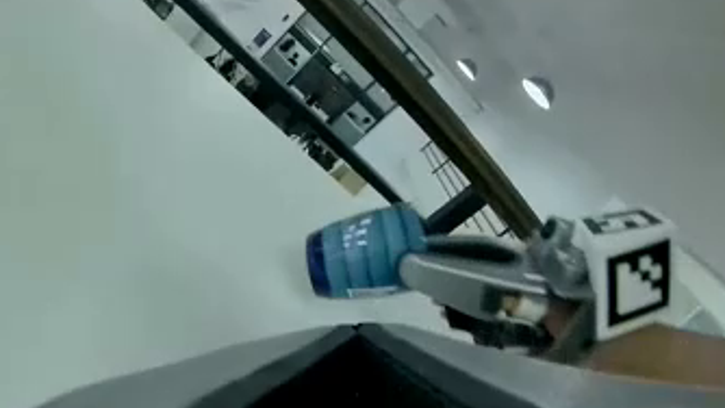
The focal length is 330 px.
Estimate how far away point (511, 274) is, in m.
0.210
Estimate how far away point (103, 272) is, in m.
0.178
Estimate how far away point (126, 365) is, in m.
0.152
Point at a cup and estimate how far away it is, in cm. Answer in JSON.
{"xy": [365, 257], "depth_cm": 25.6}
